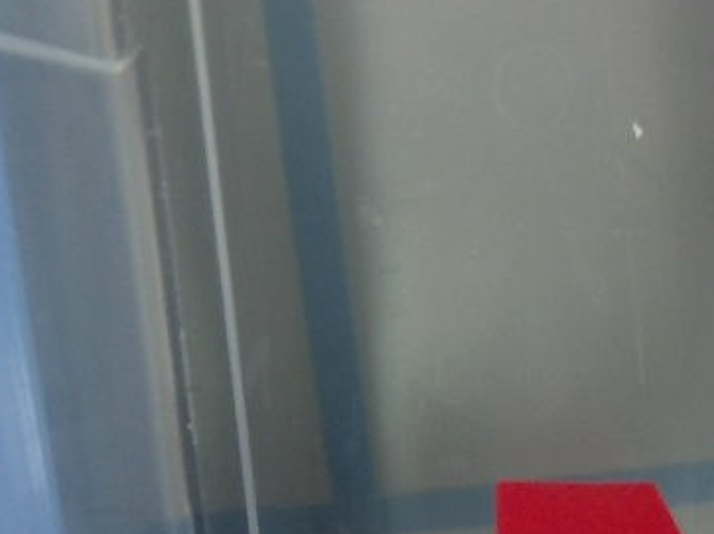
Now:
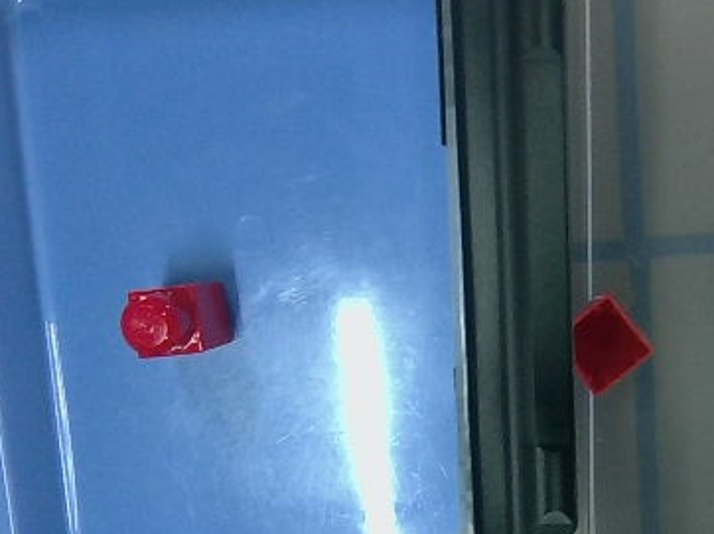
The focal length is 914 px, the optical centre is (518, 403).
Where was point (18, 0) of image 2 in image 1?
out of view
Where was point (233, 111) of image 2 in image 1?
out of view
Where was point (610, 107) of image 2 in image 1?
[278, 227]
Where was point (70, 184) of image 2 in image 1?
out of view
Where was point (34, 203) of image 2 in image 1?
out of view
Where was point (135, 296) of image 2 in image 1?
out of view
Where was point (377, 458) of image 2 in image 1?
out of view
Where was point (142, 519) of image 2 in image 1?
out of view
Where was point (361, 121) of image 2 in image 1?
out of view
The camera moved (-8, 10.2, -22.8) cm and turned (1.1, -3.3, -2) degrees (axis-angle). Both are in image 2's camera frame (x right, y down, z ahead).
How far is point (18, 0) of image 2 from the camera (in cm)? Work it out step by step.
Same point in image 1: out of view, so can't triangulate
Depth: about 41.6 cm
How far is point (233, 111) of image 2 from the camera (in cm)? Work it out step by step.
Same point in image 1: out of view, so can't triangulate
Depth: about 42.7 cm
